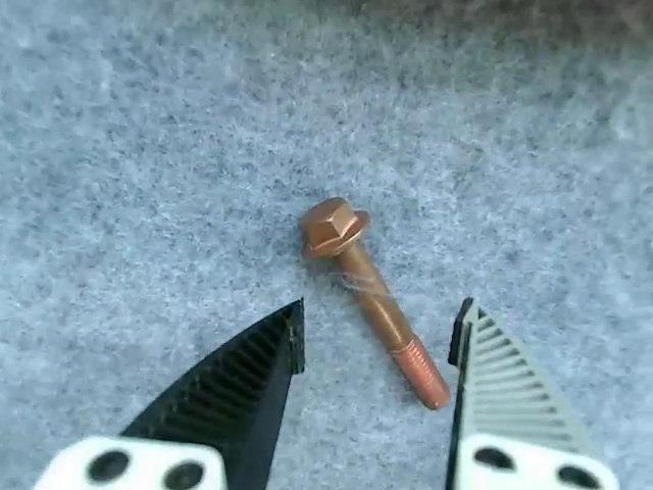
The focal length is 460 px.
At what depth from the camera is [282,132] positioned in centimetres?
12.1

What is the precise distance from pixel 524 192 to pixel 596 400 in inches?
3.03

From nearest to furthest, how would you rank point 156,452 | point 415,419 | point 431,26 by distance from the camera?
point 156,452 → point 431,26 → point 415,419

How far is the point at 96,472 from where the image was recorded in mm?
71

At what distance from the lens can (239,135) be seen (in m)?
0.120

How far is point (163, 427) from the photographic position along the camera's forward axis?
82 millimetres

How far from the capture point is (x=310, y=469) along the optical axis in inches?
5.93

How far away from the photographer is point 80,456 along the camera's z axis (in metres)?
0.072

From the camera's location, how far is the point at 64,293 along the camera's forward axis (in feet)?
0.419

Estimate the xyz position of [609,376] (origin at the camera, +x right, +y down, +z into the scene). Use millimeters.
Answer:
(92, 43, 151)

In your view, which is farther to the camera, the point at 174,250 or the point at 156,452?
the point at 174,250

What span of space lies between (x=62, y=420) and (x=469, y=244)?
132 millimetres

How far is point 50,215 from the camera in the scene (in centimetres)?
12.2

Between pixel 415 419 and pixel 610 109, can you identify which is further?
pixel 415 419

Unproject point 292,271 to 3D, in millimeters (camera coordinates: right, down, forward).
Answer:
(-10, 7, 132)

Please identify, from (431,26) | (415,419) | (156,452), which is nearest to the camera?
(156,452)

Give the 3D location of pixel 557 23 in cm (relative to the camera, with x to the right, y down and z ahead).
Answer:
(6.0, -5.7, 11.9)

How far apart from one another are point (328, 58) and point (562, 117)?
0.217ft

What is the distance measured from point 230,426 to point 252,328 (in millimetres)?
30

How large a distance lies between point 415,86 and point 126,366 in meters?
0.114

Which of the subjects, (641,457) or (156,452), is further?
(641,457)

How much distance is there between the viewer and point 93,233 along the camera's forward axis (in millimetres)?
124

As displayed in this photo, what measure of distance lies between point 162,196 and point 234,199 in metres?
0.019
